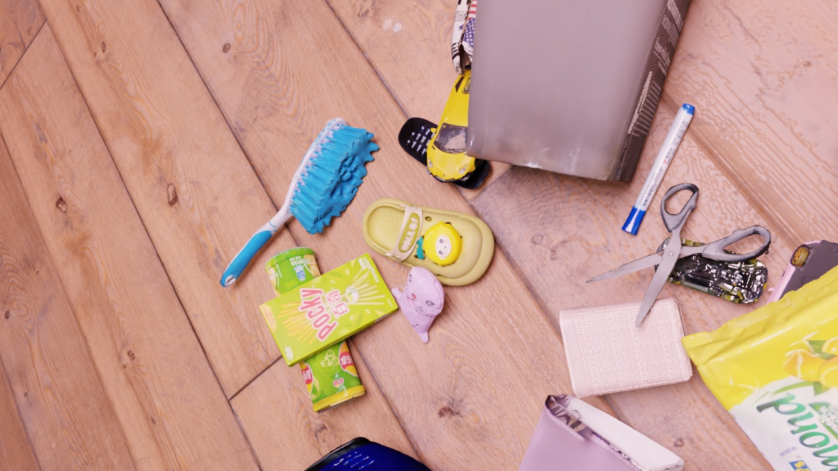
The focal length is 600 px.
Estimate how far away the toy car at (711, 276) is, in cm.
60.4
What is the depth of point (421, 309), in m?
0.718
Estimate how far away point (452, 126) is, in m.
0.695
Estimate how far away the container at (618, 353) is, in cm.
61.2
